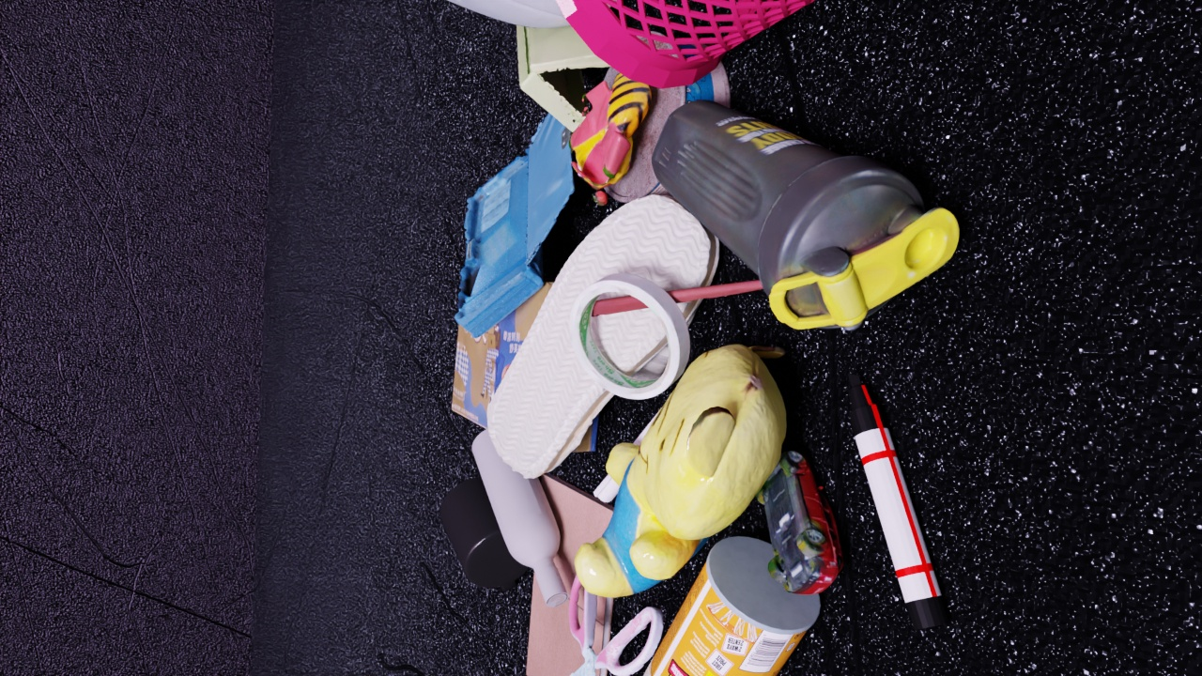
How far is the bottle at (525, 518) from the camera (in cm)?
83.1
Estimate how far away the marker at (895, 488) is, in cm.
48.5
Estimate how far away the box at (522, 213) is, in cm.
80.7
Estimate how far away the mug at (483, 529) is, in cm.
90.8
